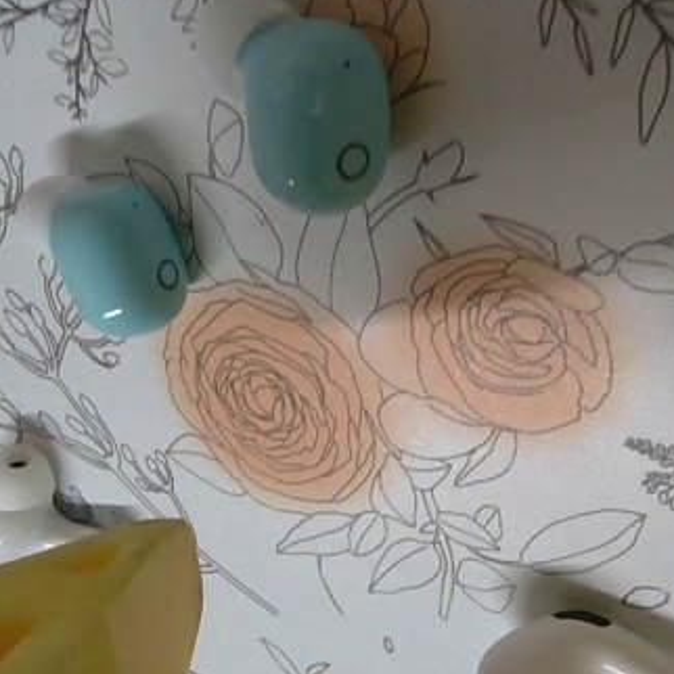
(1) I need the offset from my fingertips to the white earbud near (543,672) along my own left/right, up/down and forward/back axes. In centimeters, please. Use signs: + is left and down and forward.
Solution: [-1.3, 2.7, 0.5]
